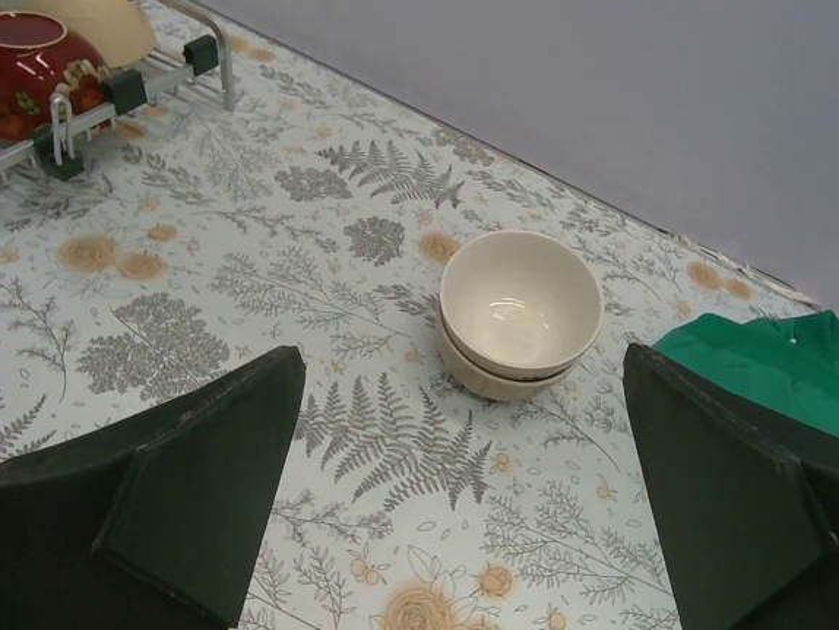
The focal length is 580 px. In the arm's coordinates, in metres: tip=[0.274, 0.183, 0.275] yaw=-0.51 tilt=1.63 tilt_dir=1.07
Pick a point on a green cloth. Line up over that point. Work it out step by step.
Green cloth: pixel (792, 366)
Spot straight below the gripper: (364, 614)
Error right in the image ≈ 0.310 m
Error up in the image ≈ 0.177 m
Image right, in the arm's axes = (cos(yaw), sin(yaw)) = (cos(-0.51), sin(-0.51)) = (0.873, -0.488)
Image up, in the arm's axes = (-sin(yaw), cos(yaw)) = (0.488, 0.873)
Move = error right × image right + error up × image up = 0.310 × (0.873, -0.488) + 0.177 × (0.488, 0.873) = (0.357, 0.003) m
New position = tip + move = (0.274, 0.183) + (0.357, 0.003) = (0.631, 0.186) m
Length of the move = √(0.357² + 0.003²) = 0.357 m
Lined up already (within 0.02 m)? 0.357 ≥ 0.02, so no
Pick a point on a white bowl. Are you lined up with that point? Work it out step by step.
White bowl: pixel (519, 297)
Spot straight below the gripper: (364, 614)
Error right in the image ≈ 0.090 m
Error up in the image ≈ 0.216 m
Image right, in the arm's axes = (cos(yaw), sin(yaw)) = (cos(-0.51), sin(-0.51)) = (0.873, -0.488)
Image up, in the arm's axes = (-sin(yaw), cos(yaw)) = (0.488, 0.873)
Move = error right × image right + error up × image up = 0.090 × (0.873, -0.488) + 0.216 × (0.488, 0.873) = (0.184, 0.145) m
New position = tip + move = (0.274, 0.183) + (0.184, 0.145) = (0.458, 0.328) m
Length of the move = √(0.184² + 0.145²) = 0.234 m
Lined up (within 0.02 m)? 0.234 ≥ 0.02, so no
